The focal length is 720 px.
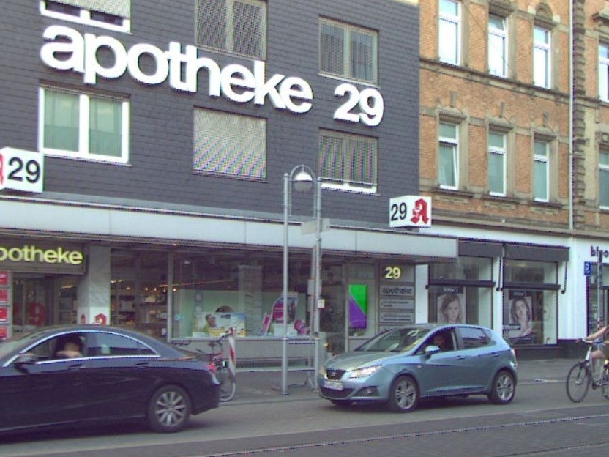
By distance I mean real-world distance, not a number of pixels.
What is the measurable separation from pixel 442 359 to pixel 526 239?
14.0 m

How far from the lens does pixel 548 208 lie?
87.9ft

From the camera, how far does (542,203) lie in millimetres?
26551

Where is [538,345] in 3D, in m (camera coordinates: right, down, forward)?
(7.98, 3.94, 25.98)

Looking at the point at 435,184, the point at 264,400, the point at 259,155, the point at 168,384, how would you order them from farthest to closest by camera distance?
the point at 435,184
the point at 259,155
the point at 264,400
the point at 168,384

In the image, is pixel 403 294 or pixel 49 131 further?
pixel 403 294

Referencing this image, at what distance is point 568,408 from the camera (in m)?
11.2

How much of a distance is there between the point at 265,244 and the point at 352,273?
17.1 ft

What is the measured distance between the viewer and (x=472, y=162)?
2450 centimetres

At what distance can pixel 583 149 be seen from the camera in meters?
27.9

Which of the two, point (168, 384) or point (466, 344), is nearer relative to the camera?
point (168, 384)

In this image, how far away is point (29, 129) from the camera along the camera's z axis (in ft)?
50.9

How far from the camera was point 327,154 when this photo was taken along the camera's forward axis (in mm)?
20869

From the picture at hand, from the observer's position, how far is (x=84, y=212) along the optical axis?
1454cm

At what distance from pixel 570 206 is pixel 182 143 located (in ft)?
51.0

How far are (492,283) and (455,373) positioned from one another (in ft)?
41.3

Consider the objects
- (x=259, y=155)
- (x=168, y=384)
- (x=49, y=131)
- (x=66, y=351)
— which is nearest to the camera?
(x=66, y=351)

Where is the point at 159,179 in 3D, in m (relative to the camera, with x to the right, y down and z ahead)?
(-3.55, -1.17, 17.40)

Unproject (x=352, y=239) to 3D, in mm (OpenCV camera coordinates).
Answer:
(1188, 276, 18968)

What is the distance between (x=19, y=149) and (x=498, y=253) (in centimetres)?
1716

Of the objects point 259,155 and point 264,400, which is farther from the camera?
point 259,155

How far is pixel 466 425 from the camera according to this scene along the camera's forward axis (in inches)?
367

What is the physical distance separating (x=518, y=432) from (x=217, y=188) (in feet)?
37.4
